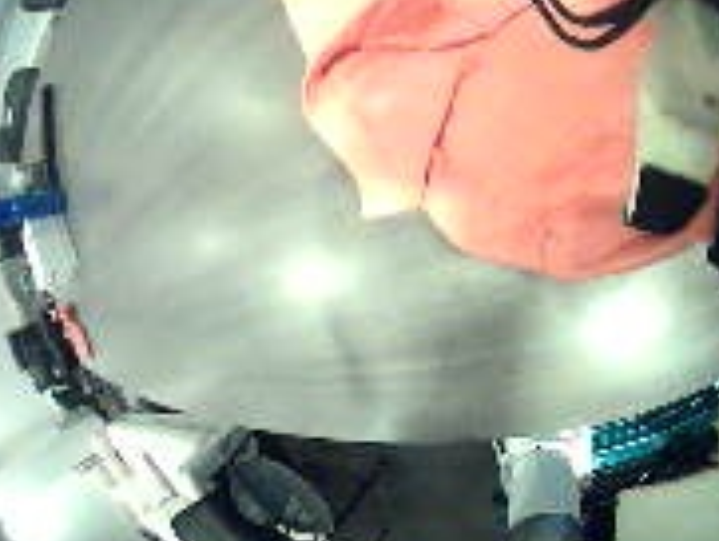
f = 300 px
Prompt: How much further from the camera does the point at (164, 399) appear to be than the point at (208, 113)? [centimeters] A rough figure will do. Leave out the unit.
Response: 22

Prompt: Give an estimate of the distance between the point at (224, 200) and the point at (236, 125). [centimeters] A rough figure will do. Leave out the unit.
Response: 9

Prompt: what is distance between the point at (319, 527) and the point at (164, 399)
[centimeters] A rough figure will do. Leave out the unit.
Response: 95

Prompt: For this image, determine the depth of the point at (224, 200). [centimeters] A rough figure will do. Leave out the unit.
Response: 34

